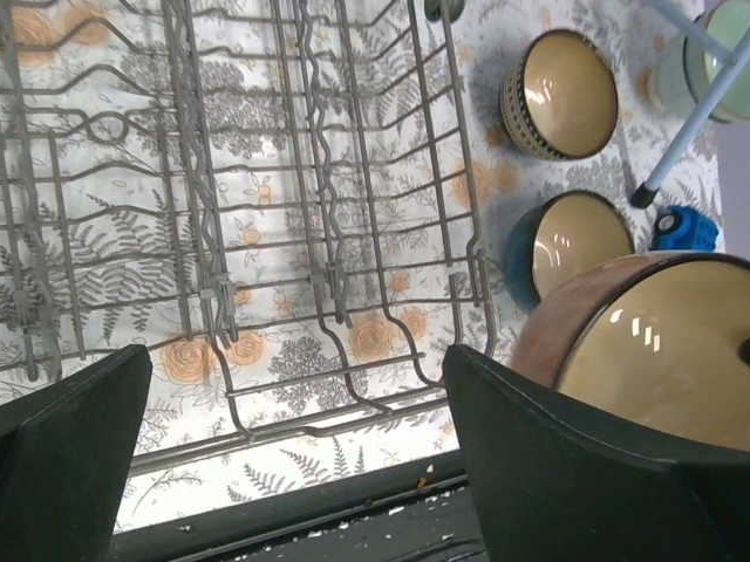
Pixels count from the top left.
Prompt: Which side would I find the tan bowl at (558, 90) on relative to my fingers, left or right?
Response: Right.

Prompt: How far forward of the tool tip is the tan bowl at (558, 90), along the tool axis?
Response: 35.5 cm.

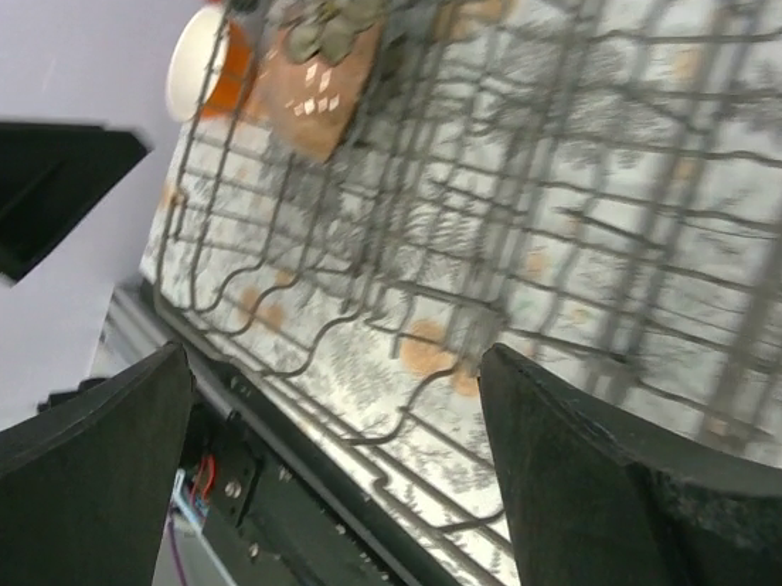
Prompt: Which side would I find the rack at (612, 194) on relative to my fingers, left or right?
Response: Right.

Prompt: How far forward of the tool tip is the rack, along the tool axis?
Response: 17.0 cm.

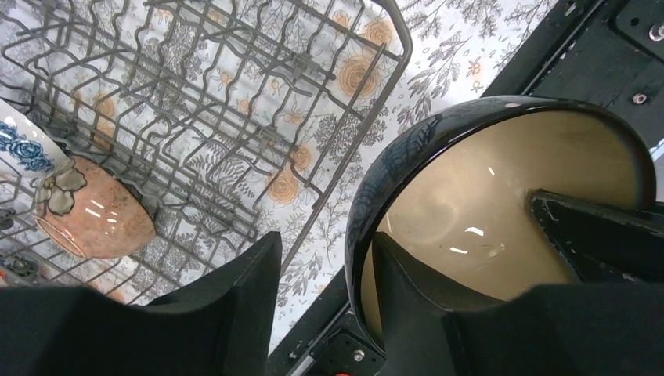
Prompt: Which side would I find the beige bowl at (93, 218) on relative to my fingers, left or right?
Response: Left.

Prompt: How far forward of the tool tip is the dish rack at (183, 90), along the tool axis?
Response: 24.9 cm.

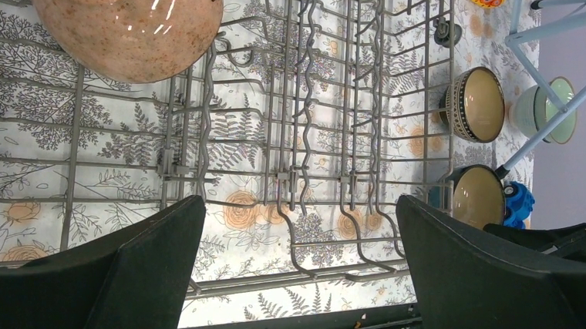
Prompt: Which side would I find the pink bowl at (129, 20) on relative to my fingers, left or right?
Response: Left.

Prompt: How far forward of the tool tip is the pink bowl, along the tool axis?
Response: 11.5 cm.

